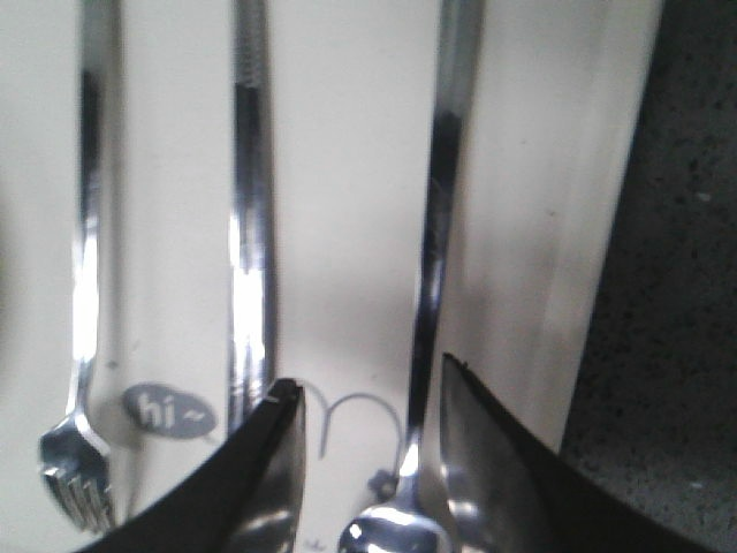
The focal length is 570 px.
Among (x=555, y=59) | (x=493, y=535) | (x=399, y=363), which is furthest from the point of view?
(x=399, y=363)

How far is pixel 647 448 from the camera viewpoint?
0.151 m

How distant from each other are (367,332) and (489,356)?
0.034 metres

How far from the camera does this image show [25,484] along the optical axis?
19.3cm

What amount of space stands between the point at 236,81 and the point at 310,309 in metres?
0.066

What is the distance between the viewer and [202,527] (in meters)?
0.066

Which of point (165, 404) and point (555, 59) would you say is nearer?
point (555, 59)

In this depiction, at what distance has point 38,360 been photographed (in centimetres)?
18.3

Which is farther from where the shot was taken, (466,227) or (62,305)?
(62,305)

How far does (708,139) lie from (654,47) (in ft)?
0.083

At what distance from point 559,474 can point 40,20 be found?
0.579 feet

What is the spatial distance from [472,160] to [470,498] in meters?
0.084

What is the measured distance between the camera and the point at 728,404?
145 mm

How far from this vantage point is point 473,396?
0.100 m

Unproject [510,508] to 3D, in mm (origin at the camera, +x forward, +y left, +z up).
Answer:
(71, -18, -31)

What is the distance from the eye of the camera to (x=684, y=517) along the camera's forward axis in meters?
0.152

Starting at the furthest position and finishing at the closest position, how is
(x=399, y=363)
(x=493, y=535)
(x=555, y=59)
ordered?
(x=399, y=363)
(x=555, y=59)
(x=493, y=535)

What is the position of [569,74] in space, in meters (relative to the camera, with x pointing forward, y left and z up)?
(0.137, -0.049, 0.045)

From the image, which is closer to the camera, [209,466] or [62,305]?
[209,466]

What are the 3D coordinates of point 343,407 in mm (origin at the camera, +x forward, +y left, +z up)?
(165, 6, -42)

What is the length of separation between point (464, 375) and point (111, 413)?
0.407 feet

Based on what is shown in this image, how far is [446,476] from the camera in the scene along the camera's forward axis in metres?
0.111

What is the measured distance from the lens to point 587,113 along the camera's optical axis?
13.8cm
